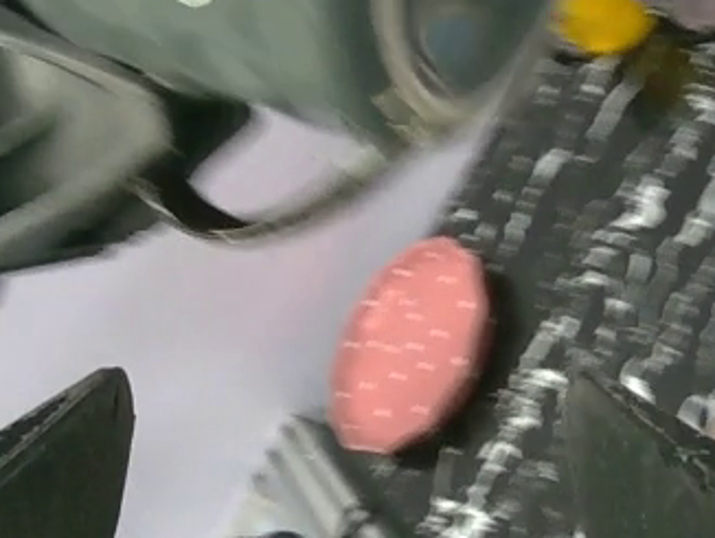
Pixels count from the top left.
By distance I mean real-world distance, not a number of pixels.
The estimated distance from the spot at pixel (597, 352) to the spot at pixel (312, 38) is 492 millimetres.
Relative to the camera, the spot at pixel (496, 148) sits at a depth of 785 millimetres.
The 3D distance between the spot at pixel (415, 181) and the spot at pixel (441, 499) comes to 327 millimetres.
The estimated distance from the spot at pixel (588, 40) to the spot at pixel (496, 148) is 135 millimetres.
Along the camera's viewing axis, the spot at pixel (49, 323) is 754 millimetres out.
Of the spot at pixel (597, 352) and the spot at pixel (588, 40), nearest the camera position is the spot at pixel (597, 352).
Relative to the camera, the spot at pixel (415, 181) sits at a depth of 843 millimetres.
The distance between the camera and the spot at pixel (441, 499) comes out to 643 millimetres.
